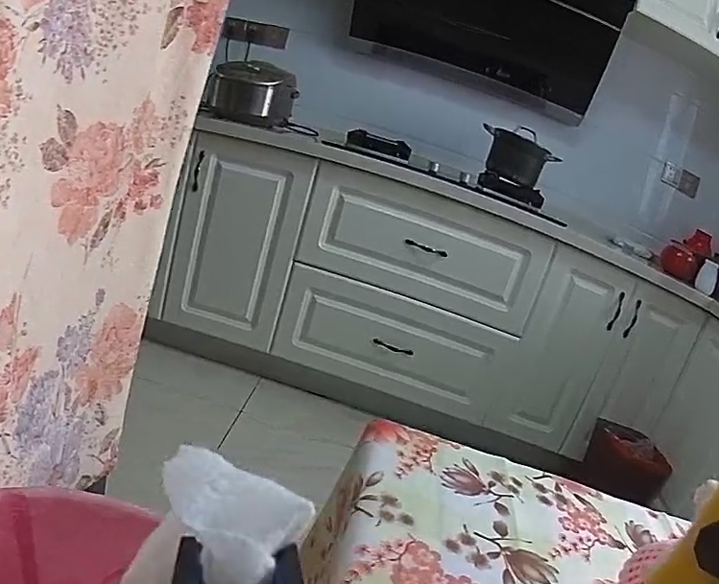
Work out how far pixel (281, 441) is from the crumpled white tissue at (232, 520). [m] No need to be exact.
1.6
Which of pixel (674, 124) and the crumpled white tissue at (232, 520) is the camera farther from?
pixel (674, 124)
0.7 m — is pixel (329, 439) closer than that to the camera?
No.
